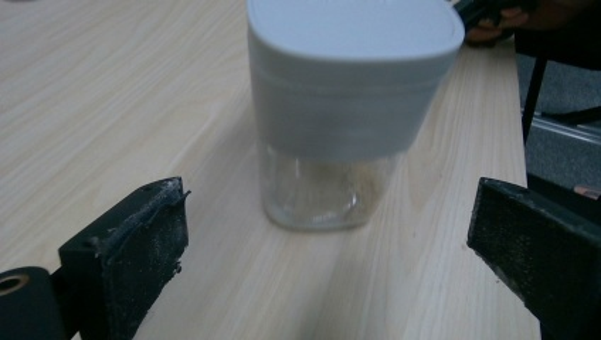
the jar @ <340, 121> distance from the surface at <163, 150> ... 0.149 meters.
the surface at <122, 196> distance from the surface at <462, 301> ... 0.202 meters.
the surface at <61, 116> distance from the surface at <545, 82> ... 1.633 meters.
the surface at <464, 67> distance from the surface at <340, 259> ... 0.231 meters.
which nearer the surface at <61, 116> or the surface at <122, 196> ... The surface at <122, 196>.
the jar @ <340, 121> vs the surface at <464, 67> farther ... The surface at <464, 67>.
extra depth of the surface at <163, 150> over the surface at <462, 301> ... 0.051 meters.
